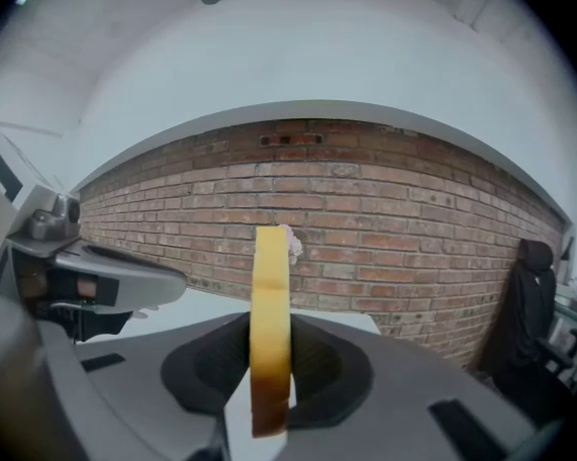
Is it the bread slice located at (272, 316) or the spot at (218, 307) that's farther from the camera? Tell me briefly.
That's the spot at (218, 307).
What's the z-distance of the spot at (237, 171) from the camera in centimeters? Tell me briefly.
Roughly 53.4cm.
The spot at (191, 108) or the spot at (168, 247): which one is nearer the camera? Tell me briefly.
I'd say the spot at (191, 108).
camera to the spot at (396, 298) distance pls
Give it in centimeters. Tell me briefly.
Roughly 47.2cm from the viewpoint.
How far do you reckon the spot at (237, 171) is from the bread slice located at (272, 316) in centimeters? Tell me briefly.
Estimated: 55.5cm.
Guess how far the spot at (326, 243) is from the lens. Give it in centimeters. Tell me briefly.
It's 50.3cm away.
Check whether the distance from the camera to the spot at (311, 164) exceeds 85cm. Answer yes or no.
No
